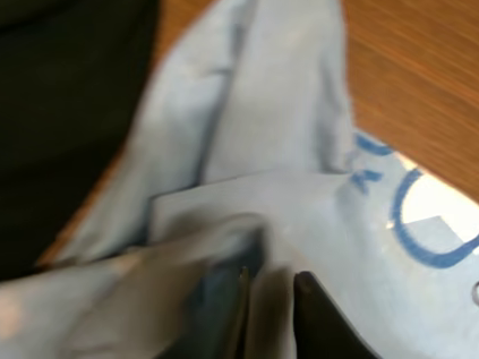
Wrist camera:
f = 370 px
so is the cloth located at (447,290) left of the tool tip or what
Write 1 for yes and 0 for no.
0

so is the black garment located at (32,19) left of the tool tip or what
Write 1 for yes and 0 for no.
1

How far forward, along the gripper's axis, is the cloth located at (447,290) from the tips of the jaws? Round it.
Still 8 centimeters.

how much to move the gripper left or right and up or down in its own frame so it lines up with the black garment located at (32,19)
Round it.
It's 12 centimeters to the left and 5 centimeters up in the gripper's frame.

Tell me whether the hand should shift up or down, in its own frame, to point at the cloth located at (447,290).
In the end effector's frame, the vertical direction toward the cloth located at (447,290) is down.

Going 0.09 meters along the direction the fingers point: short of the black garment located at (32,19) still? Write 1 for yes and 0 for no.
1

